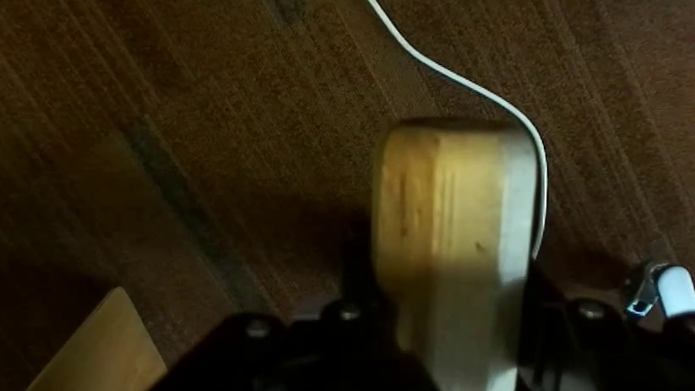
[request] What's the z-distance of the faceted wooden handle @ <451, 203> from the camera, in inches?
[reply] Approx. 5.4 in.
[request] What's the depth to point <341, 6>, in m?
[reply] Approx. 0.962 m.
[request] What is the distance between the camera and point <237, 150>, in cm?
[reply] Approx. 99.1 cm.
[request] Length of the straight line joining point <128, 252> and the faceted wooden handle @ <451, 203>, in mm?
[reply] Approx. 954 mm.
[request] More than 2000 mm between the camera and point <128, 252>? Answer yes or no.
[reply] No.
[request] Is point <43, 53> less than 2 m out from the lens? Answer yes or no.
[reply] Yes.
